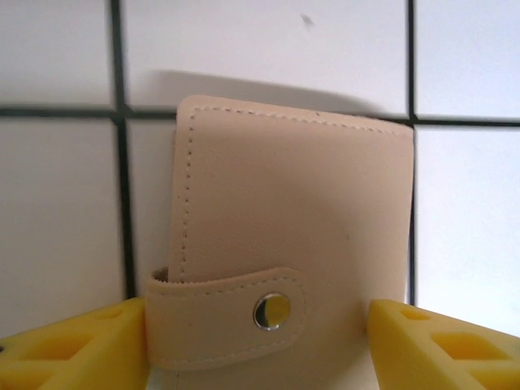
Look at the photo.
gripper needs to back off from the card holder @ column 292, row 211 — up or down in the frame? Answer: Down
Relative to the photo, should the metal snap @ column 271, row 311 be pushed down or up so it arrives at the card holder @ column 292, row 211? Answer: Up
